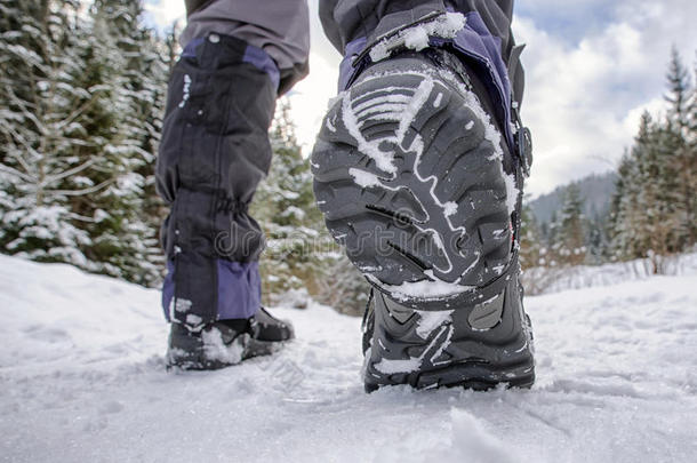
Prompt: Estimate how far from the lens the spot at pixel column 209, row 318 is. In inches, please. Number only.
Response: 15.2

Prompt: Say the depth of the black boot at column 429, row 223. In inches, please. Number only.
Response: 12.5

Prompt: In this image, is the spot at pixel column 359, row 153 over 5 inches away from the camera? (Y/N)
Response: Y

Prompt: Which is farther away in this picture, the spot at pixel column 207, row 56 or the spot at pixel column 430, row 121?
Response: spot at pixel column 207, row 56

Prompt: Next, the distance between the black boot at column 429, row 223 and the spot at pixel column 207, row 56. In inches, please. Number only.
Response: 8.9

